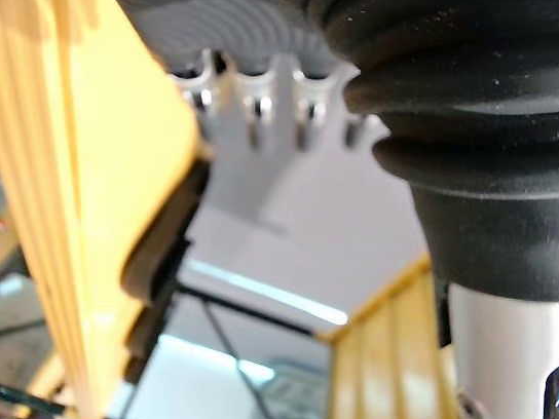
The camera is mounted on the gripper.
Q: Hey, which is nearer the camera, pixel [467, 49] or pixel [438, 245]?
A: Pixel [467, 49]
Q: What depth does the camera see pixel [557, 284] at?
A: ~2.7 inches
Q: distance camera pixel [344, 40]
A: ~2.7 inches
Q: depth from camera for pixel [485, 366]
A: ~3.4 inches
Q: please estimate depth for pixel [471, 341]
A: ~3.5 inches
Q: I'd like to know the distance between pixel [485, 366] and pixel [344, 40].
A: ~3.6 inches
